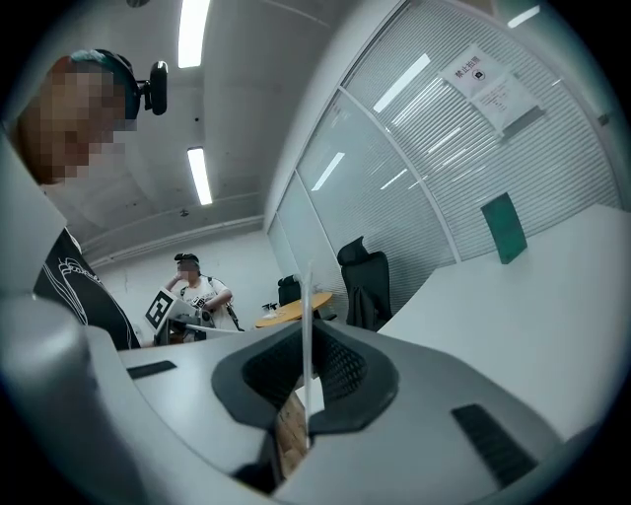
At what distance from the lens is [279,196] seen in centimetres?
247.7

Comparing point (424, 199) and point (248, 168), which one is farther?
point (248, 168)

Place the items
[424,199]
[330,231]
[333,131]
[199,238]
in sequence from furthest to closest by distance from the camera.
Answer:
[199,238]
[330,231]
[333,131]
[424,199]

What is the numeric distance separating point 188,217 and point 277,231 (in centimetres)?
239.8

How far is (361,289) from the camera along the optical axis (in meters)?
0.957

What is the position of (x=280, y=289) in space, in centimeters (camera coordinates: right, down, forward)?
(-80.7, 97.3, 348.9)

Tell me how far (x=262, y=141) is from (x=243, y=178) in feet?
3.358

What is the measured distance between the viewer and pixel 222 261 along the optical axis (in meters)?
3.330

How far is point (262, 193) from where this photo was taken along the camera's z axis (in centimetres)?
319.4

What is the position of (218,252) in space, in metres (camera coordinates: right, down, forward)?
(-2.383, 0.091, 3.351)

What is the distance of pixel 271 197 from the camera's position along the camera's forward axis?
2818mm

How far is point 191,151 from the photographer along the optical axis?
1318 millimetres

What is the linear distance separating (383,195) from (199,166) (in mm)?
2261

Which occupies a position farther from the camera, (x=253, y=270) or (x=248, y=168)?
(x=253, y=270)

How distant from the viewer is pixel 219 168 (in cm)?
256.6

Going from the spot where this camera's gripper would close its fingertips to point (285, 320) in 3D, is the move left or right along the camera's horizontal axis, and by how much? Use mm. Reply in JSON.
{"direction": "left", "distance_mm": 252}

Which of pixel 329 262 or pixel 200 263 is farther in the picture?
pixel 200 263

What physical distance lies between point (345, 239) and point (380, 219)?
454 millimetres

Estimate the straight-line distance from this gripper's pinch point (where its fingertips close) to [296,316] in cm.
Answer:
131.9

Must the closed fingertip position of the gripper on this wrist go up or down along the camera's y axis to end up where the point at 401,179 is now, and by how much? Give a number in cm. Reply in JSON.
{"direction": "up", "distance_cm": 52.0}

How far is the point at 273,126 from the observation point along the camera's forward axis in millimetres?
2002

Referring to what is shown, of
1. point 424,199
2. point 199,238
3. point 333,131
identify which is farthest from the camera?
point 199,238

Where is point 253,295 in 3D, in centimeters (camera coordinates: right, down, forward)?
(-145.3, 111.8, 338.3)

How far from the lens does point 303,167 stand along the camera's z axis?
175.0cm

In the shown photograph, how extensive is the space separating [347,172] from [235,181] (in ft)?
9.810

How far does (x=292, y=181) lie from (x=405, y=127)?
1.635 meters

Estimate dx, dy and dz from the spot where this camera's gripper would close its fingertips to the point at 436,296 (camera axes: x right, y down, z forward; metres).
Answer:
(0.521, 0.145, 0.400)
